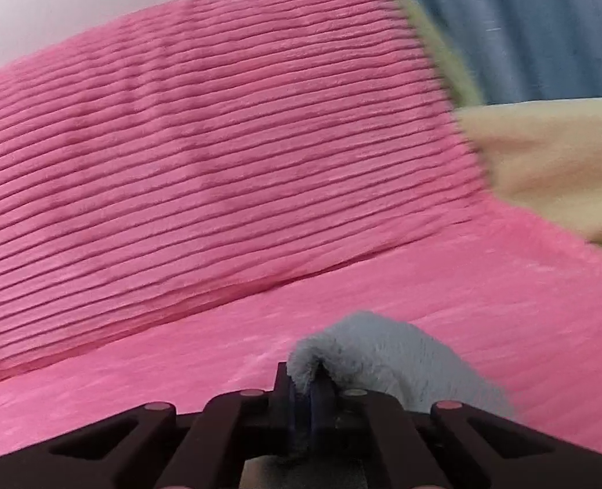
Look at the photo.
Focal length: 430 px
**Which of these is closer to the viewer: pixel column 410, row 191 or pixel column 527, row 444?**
Pixel column 527, row 444 is nearer.

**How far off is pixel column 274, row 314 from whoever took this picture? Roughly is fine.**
0.45 metres from the camera.

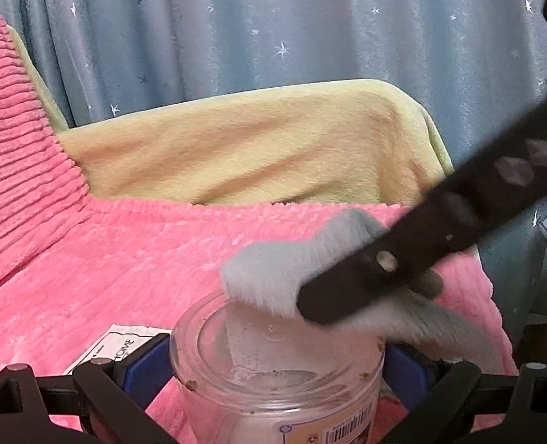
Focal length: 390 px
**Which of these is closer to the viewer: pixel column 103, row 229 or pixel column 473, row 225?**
Pixel column 473, row 225 is nearer.

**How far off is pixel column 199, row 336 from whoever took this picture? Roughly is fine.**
0.13 metres from the camera.

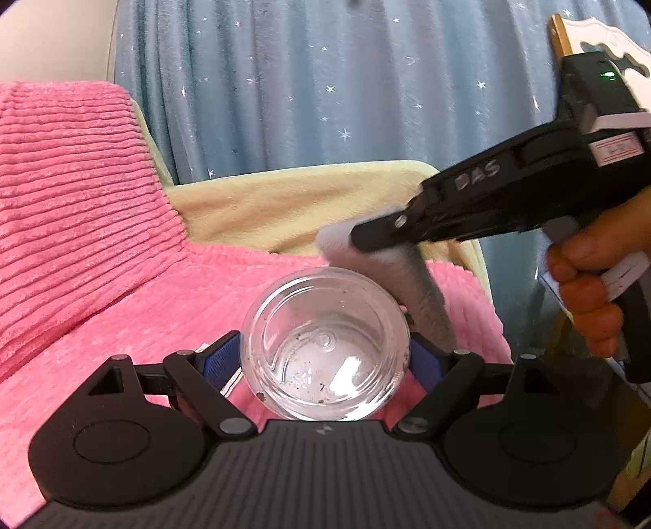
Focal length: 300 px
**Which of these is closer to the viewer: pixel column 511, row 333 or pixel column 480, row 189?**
Pixel column 480, row 189 is nearer.

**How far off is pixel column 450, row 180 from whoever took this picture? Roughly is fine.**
0.13 metres from the camera.

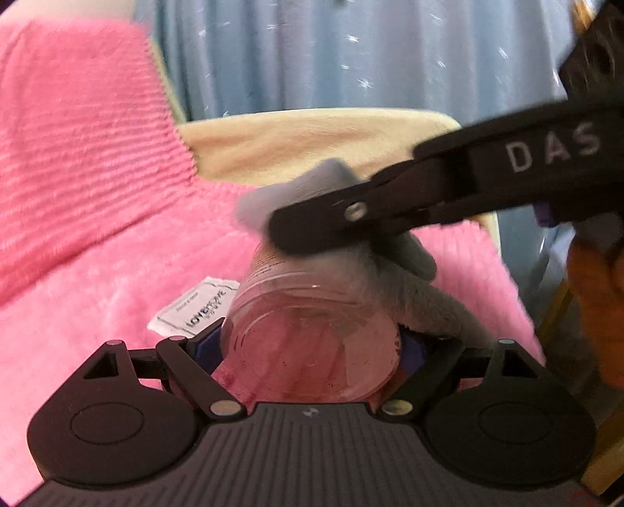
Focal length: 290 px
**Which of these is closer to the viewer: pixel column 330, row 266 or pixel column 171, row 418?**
Pixel column 171, row 418 is nearer.

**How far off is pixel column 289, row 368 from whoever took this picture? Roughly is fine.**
0.11 metres from the camera.

